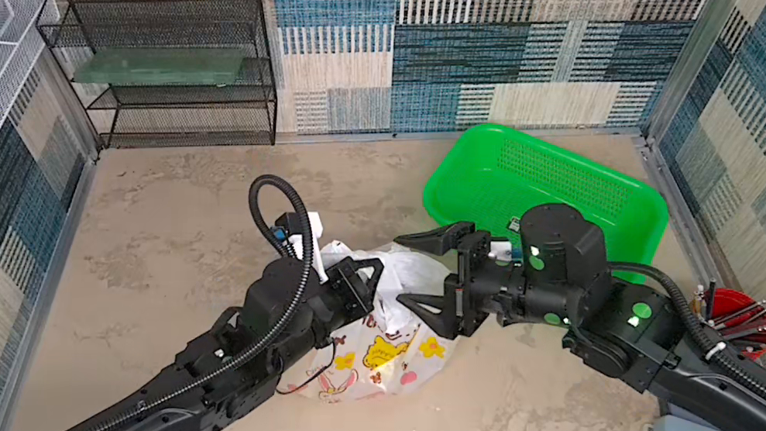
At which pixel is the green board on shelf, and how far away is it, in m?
(134, 66), 1.001 m
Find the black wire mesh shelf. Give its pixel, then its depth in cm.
(162, 57), 109.1 cm
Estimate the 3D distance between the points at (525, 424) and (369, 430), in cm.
22.9
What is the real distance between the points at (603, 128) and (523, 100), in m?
0.20
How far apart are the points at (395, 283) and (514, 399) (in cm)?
31.0
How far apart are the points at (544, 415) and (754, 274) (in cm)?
44.1
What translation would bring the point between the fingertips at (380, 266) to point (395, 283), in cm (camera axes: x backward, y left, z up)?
1.0, -1.8, -2.0
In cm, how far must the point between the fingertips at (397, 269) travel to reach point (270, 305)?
18.8
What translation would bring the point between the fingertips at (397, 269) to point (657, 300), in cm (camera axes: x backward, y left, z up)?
16.0, -21.8, -0.7
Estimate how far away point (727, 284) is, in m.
1.05
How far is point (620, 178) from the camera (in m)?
1.05
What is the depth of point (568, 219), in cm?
53.2
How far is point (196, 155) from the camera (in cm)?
120.6
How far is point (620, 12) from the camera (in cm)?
105.9
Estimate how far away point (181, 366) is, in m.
0.55
